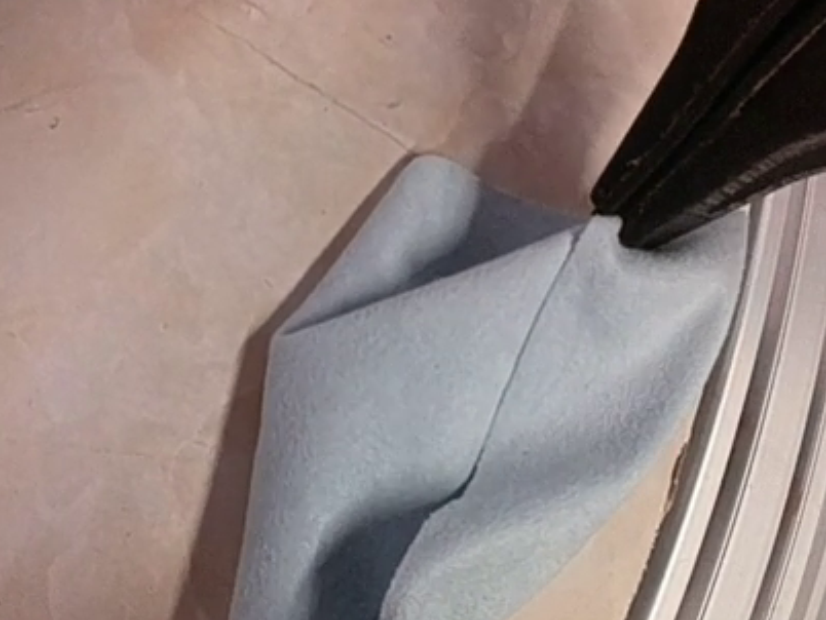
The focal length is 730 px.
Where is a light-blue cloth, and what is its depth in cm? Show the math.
Position in the image: (492, 366)
Edge pixels: (300, 309), (590, 535)
Size in pixels = √((590 − 300)² + (535 − 309)²) = 368 px
True size ≈ 6.2 cm
Distance = focal length × true size / size in pixels = 730 × 6.2 / 368 = 12.3 cm
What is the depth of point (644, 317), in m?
0.12
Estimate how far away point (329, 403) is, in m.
0.11
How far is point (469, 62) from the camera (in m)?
0.15
